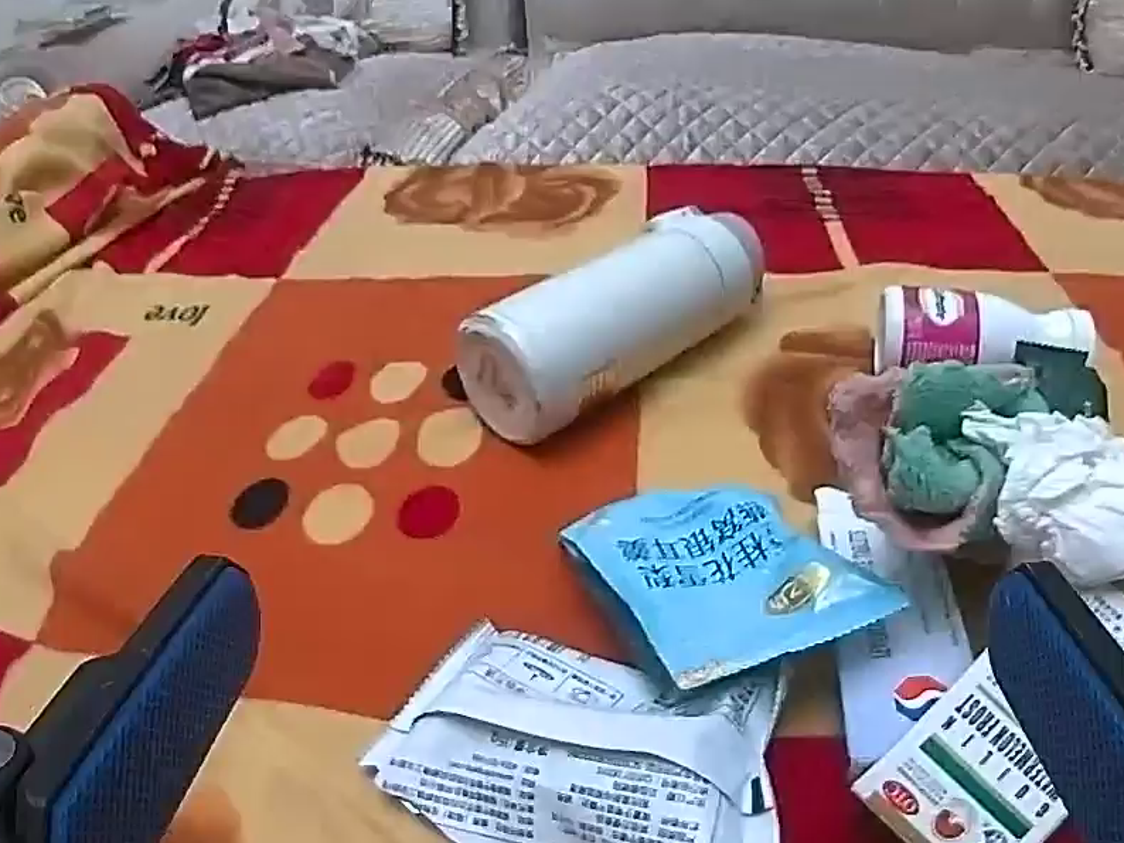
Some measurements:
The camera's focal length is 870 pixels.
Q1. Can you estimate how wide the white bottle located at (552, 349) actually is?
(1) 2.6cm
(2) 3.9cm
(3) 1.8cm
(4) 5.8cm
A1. (4) 5.8cm

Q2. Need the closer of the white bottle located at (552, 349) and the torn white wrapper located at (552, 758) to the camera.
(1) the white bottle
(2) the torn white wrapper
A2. (2) the torn white wrapper

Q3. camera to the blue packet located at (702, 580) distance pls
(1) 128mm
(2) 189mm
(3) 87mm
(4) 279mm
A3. (4) 279mm

